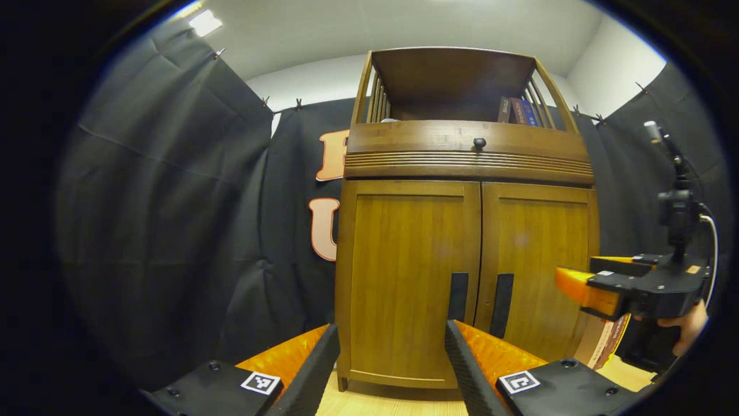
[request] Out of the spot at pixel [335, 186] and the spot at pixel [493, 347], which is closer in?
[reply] The spot at pixel [493, 347] sits closer.
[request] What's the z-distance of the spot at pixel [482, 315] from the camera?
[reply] Roughly 14.5 inches.
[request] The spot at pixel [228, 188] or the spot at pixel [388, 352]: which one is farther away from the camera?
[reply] Probably the spot at pixel [228, 188].
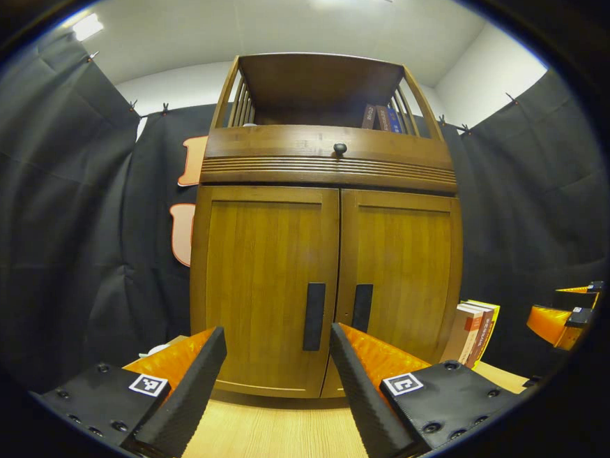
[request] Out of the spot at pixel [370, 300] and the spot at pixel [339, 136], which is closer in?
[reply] The spot at pixel [370, 300] sits closer.
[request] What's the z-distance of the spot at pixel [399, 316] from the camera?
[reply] Roughly 16.1 inches.
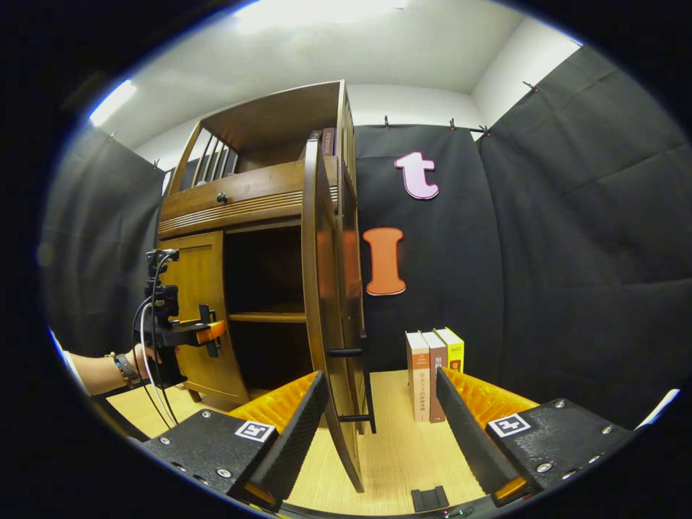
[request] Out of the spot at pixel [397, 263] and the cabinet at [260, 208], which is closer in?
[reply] The cabinet at [260, 208] sits closer.
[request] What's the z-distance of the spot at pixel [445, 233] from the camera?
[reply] Roughly 11.1 inches.
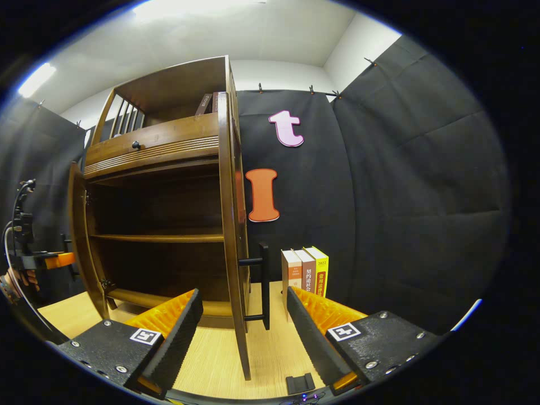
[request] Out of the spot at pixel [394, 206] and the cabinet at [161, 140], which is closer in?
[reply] The cabinet at [161, 140] sits closer.
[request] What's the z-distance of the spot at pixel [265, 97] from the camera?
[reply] Roughly 12.3 inches.
